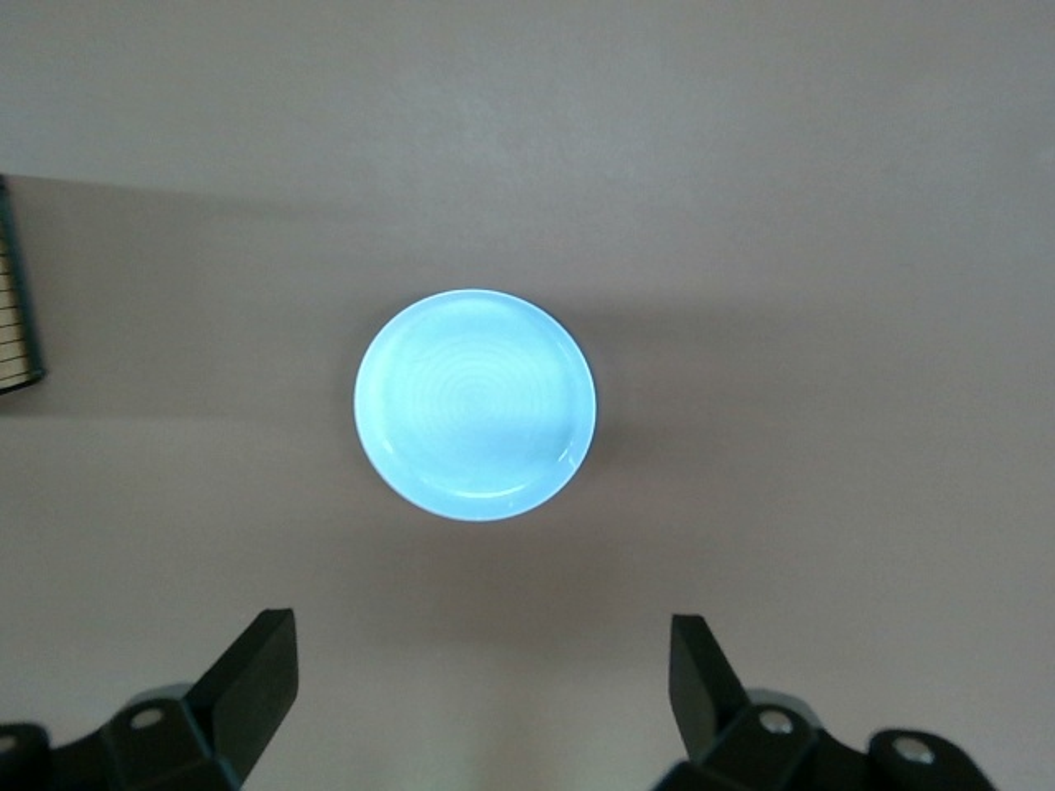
breadth of the plate at (473, 388) = 19.0 cm
the plate at (473, 388) observed depth = 50.9 cm
